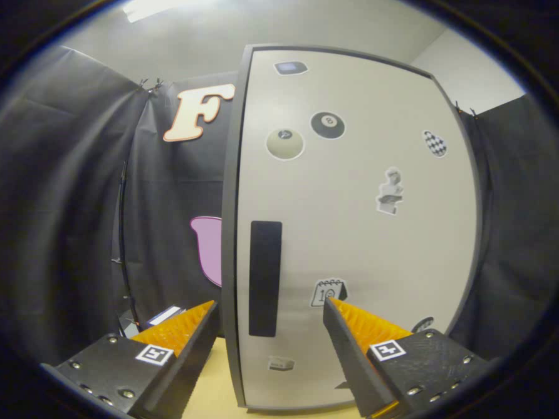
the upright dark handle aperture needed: 3.3 cm
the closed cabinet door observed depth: 20.9 cm
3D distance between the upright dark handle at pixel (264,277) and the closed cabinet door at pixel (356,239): 11.0 cm
